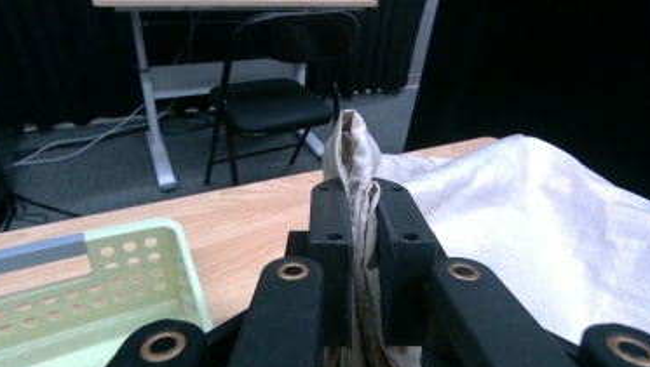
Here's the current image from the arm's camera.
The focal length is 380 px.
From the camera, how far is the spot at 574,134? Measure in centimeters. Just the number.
107.5
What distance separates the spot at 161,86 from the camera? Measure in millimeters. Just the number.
1679
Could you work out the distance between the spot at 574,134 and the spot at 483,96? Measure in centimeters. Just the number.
44.1
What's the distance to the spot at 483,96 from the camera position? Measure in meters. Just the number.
1.458
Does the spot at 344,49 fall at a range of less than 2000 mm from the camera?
yes
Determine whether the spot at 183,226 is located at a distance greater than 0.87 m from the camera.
no
